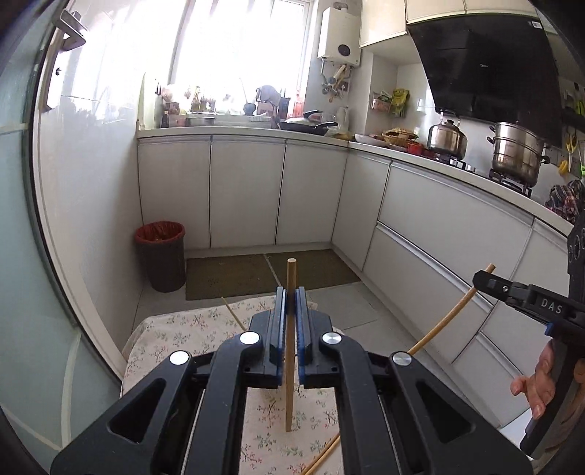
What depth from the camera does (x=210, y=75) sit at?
1.329m

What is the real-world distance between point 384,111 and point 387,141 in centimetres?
33.9

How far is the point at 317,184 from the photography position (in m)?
1.341

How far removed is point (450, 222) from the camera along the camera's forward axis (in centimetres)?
70.3

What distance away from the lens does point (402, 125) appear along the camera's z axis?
1.459m

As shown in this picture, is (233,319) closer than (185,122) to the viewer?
Yes

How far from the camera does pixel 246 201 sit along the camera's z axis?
1.239m

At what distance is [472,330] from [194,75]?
2.266 meters

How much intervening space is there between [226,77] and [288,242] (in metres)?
1.388

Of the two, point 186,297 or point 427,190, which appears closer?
point 427,190

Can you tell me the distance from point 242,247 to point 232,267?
15.7 centimetres

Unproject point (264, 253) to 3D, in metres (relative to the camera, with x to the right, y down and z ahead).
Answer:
(-0.190, 0.094, 1.477)

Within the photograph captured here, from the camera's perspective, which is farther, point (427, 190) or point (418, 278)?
point (418, 278)

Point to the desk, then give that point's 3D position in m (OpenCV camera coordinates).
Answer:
(176, 328), at (-0.326, 0.248, 0.532)

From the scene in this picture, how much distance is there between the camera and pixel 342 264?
148.1 centimetres

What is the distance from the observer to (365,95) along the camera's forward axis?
1.431 m

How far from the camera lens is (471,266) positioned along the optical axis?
61.8 centimetres

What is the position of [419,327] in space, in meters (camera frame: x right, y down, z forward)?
(0.577, 0.406, 0.860)
